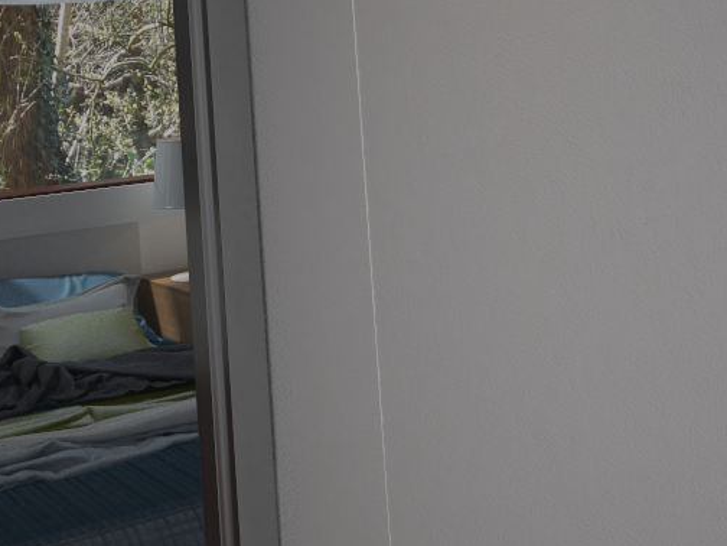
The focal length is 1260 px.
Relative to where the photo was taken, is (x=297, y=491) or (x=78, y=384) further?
(x=78, y=384)

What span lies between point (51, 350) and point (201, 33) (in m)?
3.43

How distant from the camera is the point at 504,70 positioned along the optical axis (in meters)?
1.02

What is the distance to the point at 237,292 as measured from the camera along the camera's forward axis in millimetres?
1426

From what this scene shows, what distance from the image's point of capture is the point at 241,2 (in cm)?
139

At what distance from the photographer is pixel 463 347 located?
1131mm

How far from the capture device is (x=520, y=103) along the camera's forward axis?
101 cm

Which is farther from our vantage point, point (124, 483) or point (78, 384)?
point (78, 384)

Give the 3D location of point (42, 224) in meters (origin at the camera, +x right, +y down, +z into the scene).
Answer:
(-1.35, -0.21, 5.41)

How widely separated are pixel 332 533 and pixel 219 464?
0.17m

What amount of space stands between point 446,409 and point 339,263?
0.67 feet

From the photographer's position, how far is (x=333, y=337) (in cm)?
133

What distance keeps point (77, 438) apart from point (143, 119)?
2.28m

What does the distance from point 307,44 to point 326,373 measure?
0.34 m

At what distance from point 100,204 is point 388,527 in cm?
443

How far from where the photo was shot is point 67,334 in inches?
185

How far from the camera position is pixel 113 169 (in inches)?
224

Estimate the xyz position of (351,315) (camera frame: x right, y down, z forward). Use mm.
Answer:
(-12, 39, 1289)

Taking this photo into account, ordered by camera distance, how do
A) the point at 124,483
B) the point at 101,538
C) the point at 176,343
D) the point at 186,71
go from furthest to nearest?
the point at 176,343 > the point at 124,483 > the point at 101,538 > the point at 186,71

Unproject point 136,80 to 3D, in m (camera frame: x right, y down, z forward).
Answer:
(-1.03, -0.86, 5.69)

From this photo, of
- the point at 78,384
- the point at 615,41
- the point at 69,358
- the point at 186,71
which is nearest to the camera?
the point at 615,41

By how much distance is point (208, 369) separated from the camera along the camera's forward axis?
1.46 metres

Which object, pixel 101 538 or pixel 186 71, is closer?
pixel 186 71
